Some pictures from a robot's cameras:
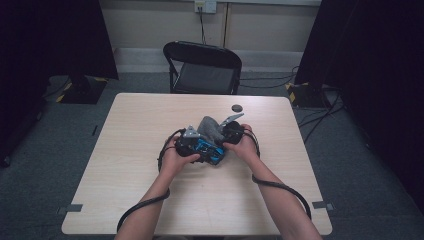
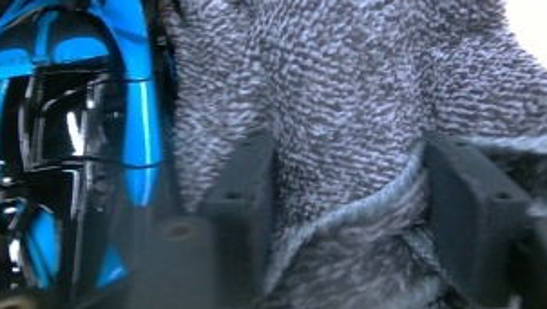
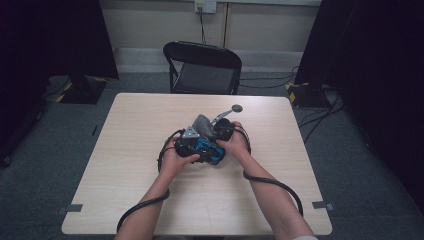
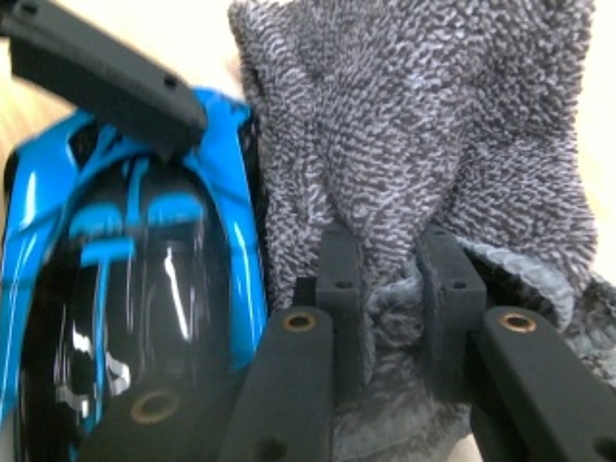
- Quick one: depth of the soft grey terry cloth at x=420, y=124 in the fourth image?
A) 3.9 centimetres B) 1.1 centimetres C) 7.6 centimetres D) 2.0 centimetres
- C
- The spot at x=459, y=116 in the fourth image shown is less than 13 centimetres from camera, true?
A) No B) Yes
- B
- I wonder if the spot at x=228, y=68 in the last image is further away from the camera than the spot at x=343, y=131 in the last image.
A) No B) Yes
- B
